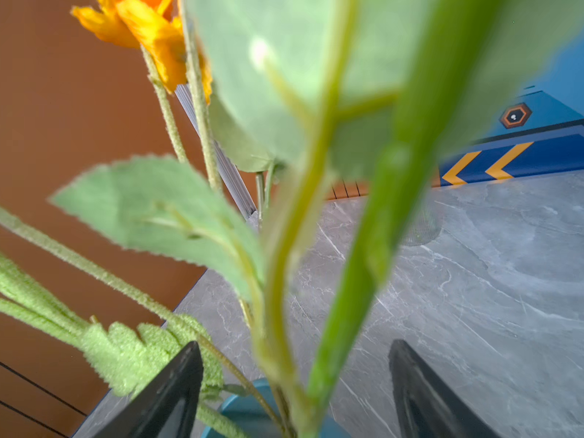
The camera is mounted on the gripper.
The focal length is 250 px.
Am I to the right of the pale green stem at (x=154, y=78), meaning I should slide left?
yes
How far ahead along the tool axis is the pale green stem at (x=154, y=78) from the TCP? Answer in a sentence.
The along-axis distance from the fingertips to the pale green stem at (x=154, y=78) works out to 2.8 inches.
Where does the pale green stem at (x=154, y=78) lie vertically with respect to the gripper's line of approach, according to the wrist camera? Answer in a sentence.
Aligning the fingers with the pale green stem at (x=154, y=78), as seen in the wrist camera, takes a vertical move of 3.5 inches up.
